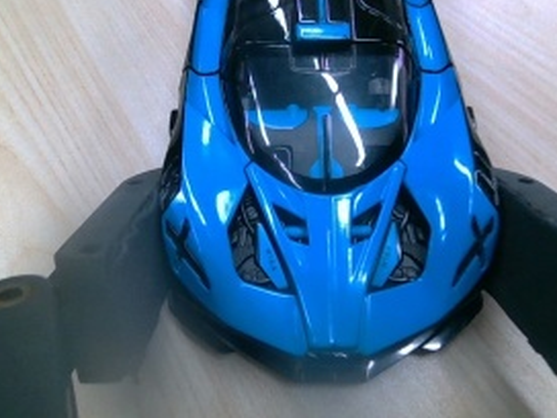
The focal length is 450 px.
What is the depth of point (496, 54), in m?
0.137
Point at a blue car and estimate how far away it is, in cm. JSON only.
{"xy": [328, 197], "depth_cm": 8.6}
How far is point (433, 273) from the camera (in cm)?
8.2
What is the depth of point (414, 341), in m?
0.081
